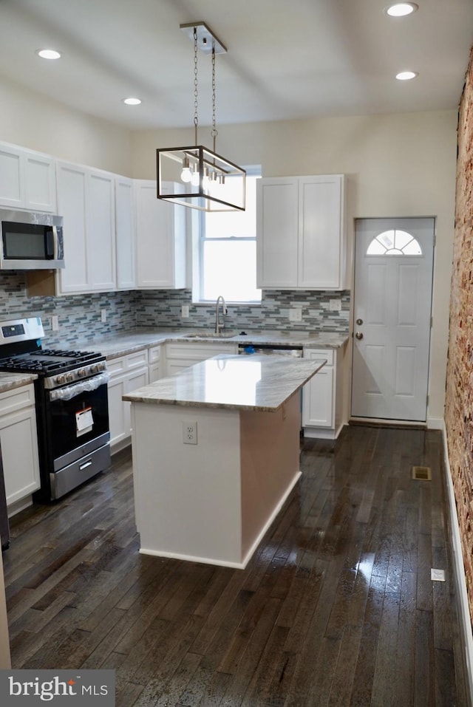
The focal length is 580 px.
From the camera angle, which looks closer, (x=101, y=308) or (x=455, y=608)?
(x=455, y=608)

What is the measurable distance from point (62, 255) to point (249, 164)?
2.24 metres

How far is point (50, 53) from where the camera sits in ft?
11.7

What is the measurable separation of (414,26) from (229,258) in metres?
3.10

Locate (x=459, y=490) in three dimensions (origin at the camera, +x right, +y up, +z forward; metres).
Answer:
(1.18, -0.73, 3.10)

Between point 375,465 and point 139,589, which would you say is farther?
point 375,465

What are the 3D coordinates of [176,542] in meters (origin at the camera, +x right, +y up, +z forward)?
(-0.32, -1.01, 3.10)

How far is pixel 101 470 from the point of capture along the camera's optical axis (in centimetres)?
432

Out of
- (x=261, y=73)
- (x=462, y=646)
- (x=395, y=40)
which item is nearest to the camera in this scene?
(x=462, y=646)

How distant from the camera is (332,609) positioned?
8.65 feet

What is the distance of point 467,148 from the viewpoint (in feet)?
11.0

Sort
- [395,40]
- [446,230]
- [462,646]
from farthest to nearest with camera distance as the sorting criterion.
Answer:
[446,230]
[395,40]
[462,646]

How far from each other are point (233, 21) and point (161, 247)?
2.69m

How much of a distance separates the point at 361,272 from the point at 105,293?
2464 mm

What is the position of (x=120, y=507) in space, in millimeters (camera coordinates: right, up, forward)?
(-741, -989, 3730)

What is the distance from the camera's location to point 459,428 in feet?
10.7

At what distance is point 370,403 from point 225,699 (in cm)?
391

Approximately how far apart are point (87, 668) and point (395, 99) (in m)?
4.46

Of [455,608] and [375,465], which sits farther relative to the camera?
[375,465]

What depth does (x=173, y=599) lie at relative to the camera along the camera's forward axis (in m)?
2.71

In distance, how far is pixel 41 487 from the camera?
12.4ft

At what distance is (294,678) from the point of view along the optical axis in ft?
7.19

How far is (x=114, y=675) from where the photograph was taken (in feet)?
7.22
